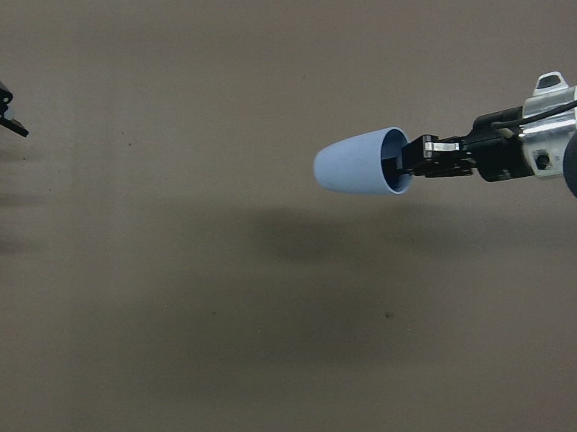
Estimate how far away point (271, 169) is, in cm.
85.2
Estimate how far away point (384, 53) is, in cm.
87.9
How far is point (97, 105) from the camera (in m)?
0.86
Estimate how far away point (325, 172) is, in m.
0.59
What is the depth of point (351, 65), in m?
0.88
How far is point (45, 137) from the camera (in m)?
0.85
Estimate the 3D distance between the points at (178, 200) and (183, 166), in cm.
6.0
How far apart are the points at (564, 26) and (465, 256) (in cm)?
44.1
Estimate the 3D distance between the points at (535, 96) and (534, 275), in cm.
43.2
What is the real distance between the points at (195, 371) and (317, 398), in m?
0.20
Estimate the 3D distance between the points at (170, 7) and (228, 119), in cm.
22.7
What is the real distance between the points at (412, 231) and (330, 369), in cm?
26.6
